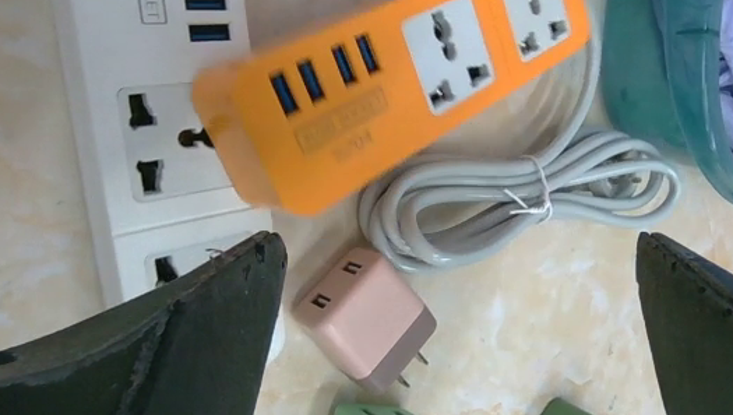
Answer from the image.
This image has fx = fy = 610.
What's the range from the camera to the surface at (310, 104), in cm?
18.0 cm
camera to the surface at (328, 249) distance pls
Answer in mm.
259 mm
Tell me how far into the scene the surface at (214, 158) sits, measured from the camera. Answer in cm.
20.0 cm
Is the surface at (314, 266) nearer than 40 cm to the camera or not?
Yes
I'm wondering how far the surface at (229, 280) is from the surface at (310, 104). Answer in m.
0.075 m
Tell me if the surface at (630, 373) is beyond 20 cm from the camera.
Yes
